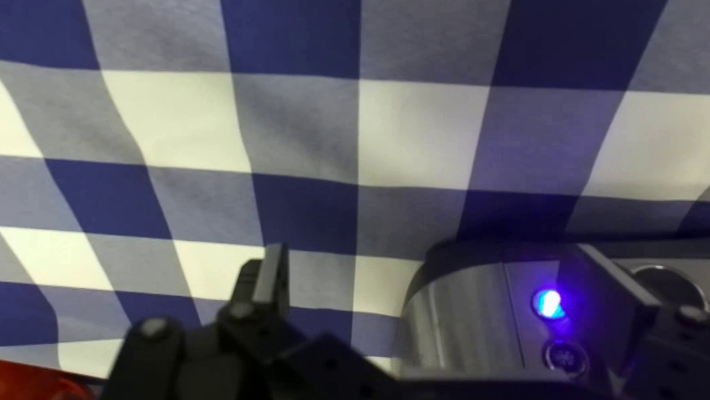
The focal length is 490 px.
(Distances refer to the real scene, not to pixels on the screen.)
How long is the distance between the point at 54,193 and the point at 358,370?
18.5 cm

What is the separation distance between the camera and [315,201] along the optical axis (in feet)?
0.677

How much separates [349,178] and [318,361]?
0.113 metres

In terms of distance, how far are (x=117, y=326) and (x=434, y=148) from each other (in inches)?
8.41

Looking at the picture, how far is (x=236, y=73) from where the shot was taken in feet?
0.551

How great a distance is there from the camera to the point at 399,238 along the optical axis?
21.8 centimetres

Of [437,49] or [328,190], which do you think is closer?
[437,49]

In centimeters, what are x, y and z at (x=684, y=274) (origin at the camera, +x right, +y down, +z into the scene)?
(11.7, 2.7, 18.0)

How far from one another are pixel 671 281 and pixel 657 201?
0.112 feet

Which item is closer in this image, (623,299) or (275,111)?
(623,299)

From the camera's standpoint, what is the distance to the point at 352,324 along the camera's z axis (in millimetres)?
262

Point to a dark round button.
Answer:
(565,358)

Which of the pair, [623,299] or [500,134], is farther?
[500,134]

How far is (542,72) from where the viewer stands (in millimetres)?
163

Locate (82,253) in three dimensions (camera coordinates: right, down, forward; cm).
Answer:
(-13.6, 2.7, 23.8)

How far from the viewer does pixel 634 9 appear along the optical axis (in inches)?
5.84

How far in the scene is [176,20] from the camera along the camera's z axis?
155 mm

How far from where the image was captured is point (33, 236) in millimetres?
233
